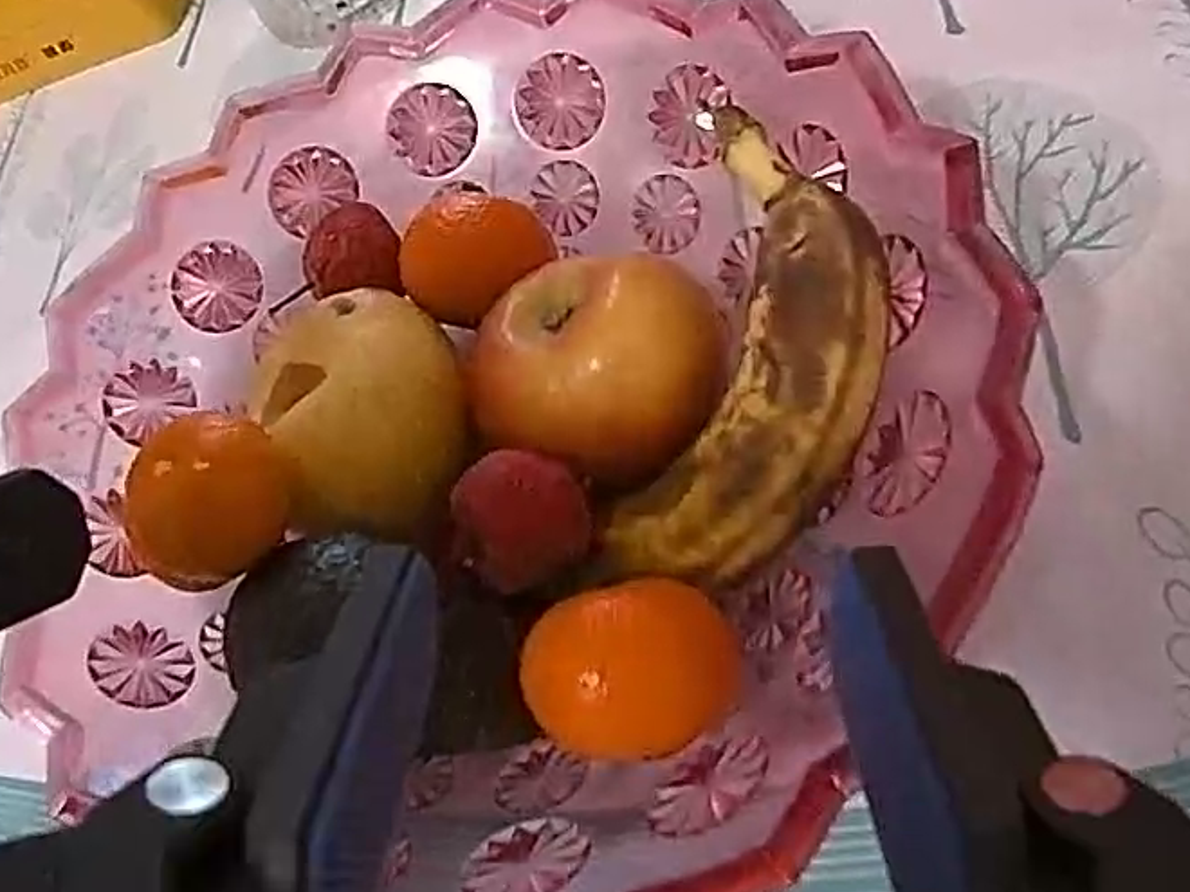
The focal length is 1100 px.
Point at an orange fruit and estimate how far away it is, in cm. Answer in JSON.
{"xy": [630, 669], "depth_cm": 20.8}
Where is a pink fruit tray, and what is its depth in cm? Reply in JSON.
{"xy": [530, 864], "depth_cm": 20.6}
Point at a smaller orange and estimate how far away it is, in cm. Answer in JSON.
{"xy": [469, 245], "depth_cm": 30.1}
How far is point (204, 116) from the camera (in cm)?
45.6
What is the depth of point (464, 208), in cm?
30.5
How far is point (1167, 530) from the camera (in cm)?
24.9
